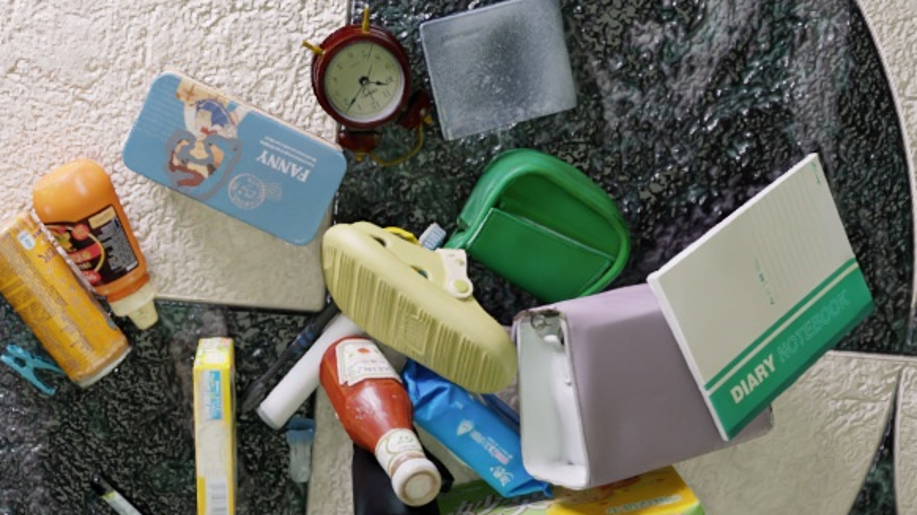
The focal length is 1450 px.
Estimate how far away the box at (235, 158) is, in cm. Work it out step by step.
Opposite edges: (138, 114), (332, 203)
Physical size ≈ 17.1 cm
Apparent size = √((332 - 138)² + (203 - 114)²) = 213 px
Distance from the camera = focal length × physical size / apparent size = 1450 × 17.1 / 213 = 116.4 cm
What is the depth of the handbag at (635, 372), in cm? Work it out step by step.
Opposite edges: (523, 460), (712, 413)
Physical size ≈ 15.6 cm
Apparent size = √((712 - 523)² + (460 - 413)²) = 195 px
Distance from the camera = focal length × physical size / apparent size = 1450 × 15.6 / 195 = 116.0 cm
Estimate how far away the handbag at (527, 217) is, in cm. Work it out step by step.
Opposite edges: (475, 184), (622, 270)
Physical size ≈ 14.0 cm
Apparent size = √((622 - 475)² + (270 - 184)²) = 170 px
Distance from the camera = focal length × physical size / apparent size = 1450 × 14.0 / 170 = 119.4 cm
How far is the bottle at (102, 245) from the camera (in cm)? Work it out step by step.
Opposite edges: (47, 173), (156, 320)
Physical size ≈ 15.0 cm
Apparent size = √((156 - 47)² + (320 - 173)²) = 183 px
Distance from the camera = focal length × physical size / apparent size = 1450 × 15.0 / 183 = 118.9 cm
